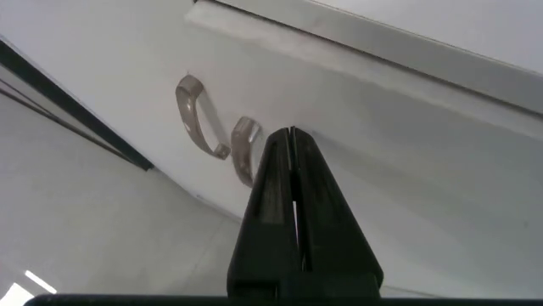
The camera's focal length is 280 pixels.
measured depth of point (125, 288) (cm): 77.6
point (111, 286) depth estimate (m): 0.782
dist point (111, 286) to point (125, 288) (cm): 4.3
